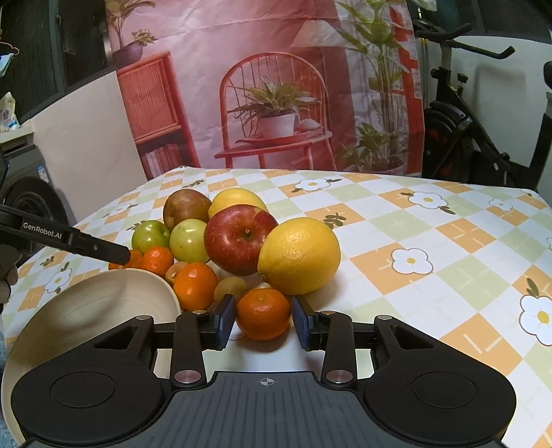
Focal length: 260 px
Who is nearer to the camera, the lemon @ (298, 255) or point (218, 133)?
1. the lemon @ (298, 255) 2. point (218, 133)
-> 1.
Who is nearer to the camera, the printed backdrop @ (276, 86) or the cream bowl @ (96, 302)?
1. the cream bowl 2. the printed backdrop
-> 1.
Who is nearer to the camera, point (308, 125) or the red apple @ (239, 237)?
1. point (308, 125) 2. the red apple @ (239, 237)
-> 2.
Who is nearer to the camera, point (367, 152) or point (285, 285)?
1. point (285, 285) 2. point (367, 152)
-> 1.
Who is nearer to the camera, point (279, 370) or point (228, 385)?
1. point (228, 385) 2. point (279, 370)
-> 1.
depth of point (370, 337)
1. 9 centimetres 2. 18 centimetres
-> 1.
